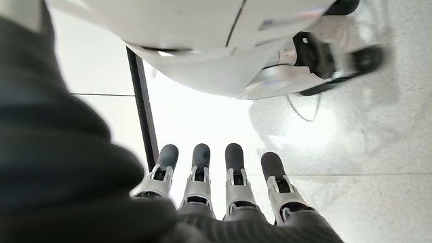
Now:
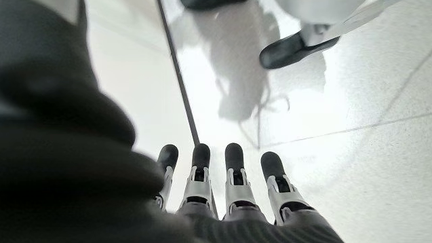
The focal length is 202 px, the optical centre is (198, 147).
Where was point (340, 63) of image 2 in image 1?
[269, 123]
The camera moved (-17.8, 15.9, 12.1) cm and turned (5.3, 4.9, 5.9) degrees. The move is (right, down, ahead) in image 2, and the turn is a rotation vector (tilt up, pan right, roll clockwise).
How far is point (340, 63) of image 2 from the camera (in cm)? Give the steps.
Same point in image 1: (269, 123)
Lens distortion: small
Without the rotation = (269, 123) rotated by (-5.3, -4.9, -5.9) degrees = (248, 136)
Disparity in x = 248 − 340 = -92 px
Pixels from centre = 248 − 198 = 50 px
Depth = (focal length × move right − pixels from centre × move ahead) ÷ disparity = (202 × (-17.8) − 50 × 12.1) ÷ (-92) = (-3595.6 − 605) ÷ (-92) = -4200.6 ÷ (-92) = 45.7 cm
